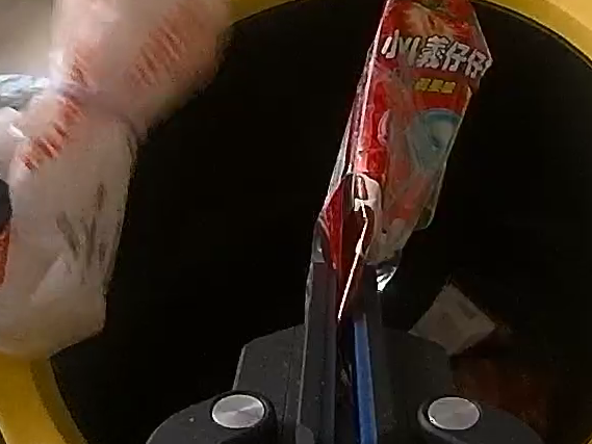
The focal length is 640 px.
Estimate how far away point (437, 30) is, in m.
0.15
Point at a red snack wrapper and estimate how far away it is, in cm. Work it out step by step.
Pixel: (430, 58)
Edge pixels: (348, 118), (449, 152)
Apparent span = sqrt((449 - 348)**2 + (152 - 118)**2) = 107 px
Physical span ~ 2.3 cm
Depth = focal length * physical span / apparent span = 640 * 2.3 / 107 = 13.8 cm
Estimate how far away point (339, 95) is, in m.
0.33
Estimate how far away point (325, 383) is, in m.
0.09
